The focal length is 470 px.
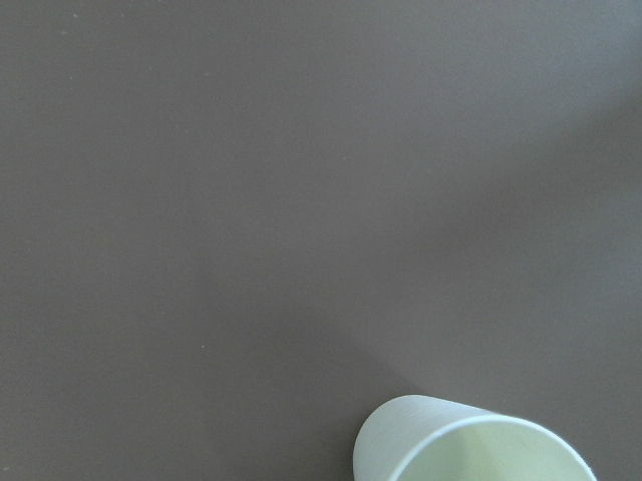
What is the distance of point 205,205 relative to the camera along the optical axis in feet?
0.741

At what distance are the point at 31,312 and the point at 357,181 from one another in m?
0.164

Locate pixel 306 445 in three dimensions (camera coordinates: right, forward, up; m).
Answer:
(-0.007, 0.218, -0.094)

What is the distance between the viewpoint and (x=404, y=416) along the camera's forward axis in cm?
19.1

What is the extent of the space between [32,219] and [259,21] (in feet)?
0.483

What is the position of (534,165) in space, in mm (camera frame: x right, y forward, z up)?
(113, 248, 41)

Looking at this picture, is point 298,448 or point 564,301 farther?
point 564,301

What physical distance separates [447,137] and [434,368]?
11.8cm

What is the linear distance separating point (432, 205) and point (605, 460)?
0.155 meters

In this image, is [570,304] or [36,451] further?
[570,304]

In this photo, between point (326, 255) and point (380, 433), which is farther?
point (326, 255)

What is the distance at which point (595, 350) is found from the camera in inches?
9.44

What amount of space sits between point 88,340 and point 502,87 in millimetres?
244

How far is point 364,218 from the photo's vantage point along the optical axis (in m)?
0.234

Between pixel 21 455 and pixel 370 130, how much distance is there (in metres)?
0.221

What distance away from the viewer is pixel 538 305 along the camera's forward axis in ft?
0.785

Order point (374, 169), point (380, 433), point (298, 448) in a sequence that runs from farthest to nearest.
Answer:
point (374, 169)
point (298, 448)
point (380, 433)

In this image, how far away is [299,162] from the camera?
23.4 centimetres

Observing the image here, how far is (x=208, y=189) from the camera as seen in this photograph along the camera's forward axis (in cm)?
22.7

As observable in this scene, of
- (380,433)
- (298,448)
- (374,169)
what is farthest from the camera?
(374,169)

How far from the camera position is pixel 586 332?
0.240m

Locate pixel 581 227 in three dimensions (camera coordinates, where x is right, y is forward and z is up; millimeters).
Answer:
(138, 247, 8)

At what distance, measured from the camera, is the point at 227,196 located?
0.228 meters
